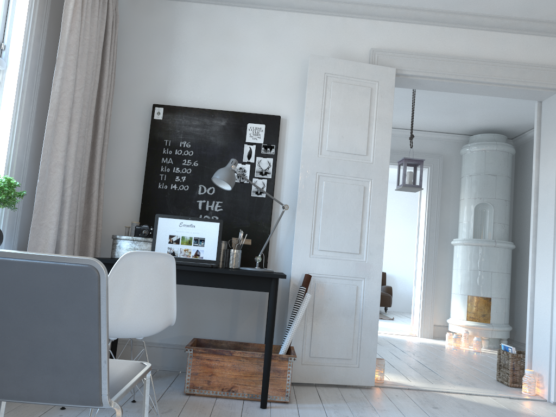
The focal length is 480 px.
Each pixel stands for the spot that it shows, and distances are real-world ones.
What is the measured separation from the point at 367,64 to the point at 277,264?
1.62 meters

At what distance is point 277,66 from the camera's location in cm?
366

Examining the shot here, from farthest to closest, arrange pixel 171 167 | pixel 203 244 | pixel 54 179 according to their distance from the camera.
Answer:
pixel 171 167
pixel 203 244
pixel 54 179

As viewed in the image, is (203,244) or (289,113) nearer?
(203,244)

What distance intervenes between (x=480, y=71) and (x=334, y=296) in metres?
2.04

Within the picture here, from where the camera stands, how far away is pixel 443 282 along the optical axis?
6573 millimetres

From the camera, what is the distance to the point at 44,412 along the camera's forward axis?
2345 millimetres

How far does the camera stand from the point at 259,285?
110 inches

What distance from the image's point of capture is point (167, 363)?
3.42 m

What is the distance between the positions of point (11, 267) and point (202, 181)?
242 cm

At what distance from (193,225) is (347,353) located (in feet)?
4.58

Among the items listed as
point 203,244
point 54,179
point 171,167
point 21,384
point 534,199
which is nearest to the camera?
point 21,384

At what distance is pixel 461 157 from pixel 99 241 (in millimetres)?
5192

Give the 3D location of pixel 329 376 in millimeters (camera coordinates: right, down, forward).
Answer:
(355, 1103, 3335)

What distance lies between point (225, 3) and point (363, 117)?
1379 mm

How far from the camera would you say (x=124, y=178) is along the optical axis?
3.56 metres

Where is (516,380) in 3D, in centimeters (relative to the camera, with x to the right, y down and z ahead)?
(192, 132, 388)

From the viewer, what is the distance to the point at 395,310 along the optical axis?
1047cm

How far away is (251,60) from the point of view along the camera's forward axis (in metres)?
3.66

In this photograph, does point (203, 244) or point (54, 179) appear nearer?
point (54, 179)

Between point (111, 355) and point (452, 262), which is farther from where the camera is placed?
point (452, 262)

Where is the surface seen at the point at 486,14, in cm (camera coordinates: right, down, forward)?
(157, -153, 362)

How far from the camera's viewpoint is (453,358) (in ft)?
16.4
